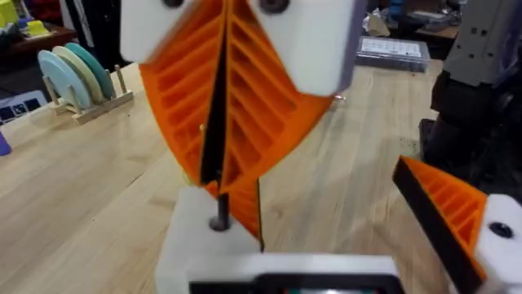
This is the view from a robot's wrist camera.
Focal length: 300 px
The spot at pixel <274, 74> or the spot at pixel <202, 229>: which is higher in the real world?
It's the spot at pixel <274, 74>.
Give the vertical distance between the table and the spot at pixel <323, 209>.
It's 0mm up.
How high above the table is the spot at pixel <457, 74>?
Its height is 150mm.
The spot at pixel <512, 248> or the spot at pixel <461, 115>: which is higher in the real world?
The spot at pixel <512, 248> is higher.
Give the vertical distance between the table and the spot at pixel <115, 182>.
Its height is 0mm.
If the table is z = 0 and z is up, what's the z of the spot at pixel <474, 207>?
It's 172mm up.
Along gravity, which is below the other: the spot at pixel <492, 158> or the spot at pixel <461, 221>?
The spot at pixel <492, 158> is lower.
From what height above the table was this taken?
The camera is at 289mm.
